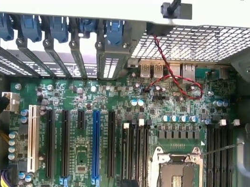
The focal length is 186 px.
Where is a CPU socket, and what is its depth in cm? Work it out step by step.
Location: (177, 175)
Edges: (149, 176), (203, 177)
Apparent size = sqrt((203 - 149)**2 + (177 - 176)**2) = 54 px
True size ~ 8.0 cm
Distance = focal length * true size / apparent size = 186 * 8.0 / 54 = 27.6 cm
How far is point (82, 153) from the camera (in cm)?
25.5
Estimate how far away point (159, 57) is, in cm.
22.4
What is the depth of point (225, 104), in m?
0.264
